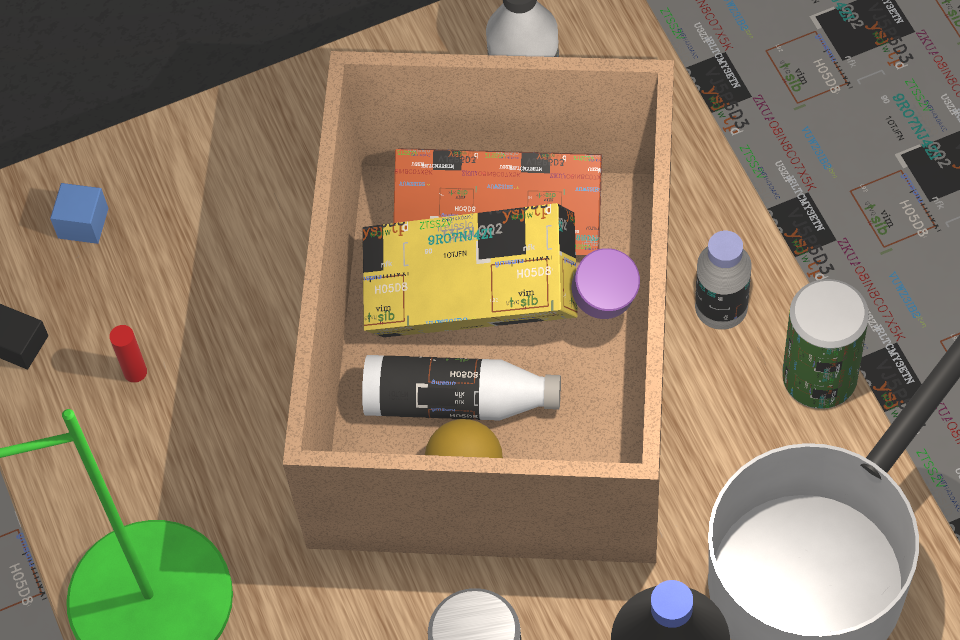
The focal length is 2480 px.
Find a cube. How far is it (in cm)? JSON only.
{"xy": [79, 213], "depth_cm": 226.2}
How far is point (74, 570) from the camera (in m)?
2.136
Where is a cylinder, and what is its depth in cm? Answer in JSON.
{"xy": [128, 353], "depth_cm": 217.2}
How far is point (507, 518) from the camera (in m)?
2.048
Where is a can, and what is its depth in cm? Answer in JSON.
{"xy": [824, 343], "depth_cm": 206.7}
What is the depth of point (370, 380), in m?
2.147
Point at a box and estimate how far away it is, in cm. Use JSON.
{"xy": [469, 271], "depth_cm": 215.1}
